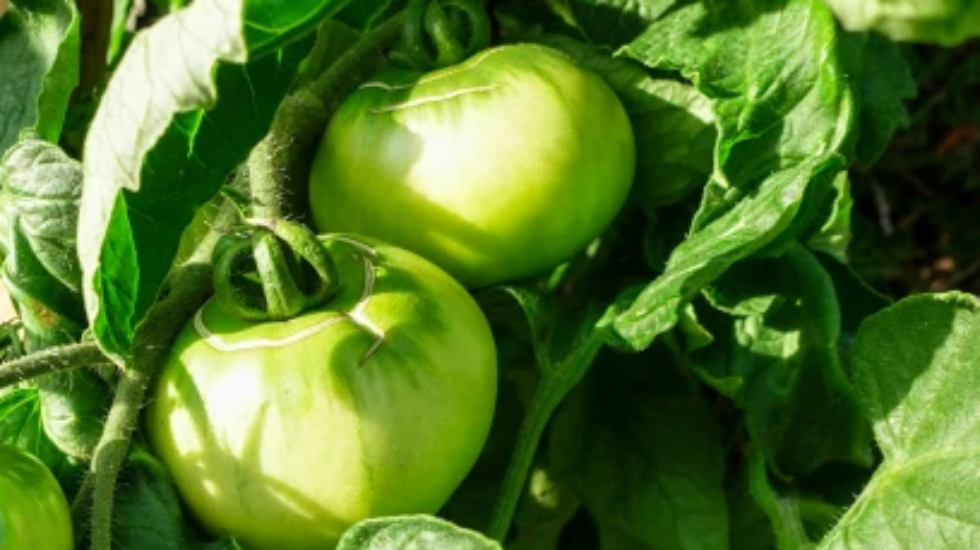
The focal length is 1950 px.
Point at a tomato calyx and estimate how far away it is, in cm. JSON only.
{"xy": [272, 270], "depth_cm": 40.8}
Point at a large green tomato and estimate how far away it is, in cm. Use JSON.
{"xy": [327, 407], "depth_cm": 39.7}
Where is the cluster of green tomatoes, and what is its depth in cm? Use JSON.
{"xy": [217, 443], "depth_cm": 40.9}
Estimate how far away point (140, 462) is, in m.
0.429
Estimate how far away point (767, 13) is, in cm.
43.1
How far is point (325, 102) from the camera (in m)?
0.459
